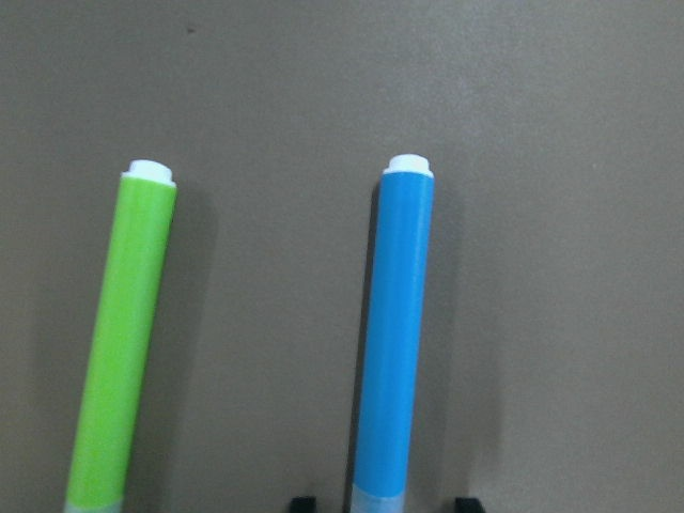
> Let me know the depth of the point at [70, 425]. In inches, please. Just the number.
5.8
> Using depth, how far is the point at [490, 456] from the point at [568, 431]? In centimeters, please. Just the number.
2.6
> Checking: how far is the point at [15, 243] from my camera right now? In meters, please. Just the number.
0.149
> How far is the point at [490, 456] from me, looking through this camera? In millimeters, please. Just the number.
153
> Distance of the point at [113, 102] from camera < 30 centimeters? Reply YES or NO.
YES.
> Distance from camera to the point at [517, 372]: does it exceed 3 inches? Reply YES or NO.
YES.
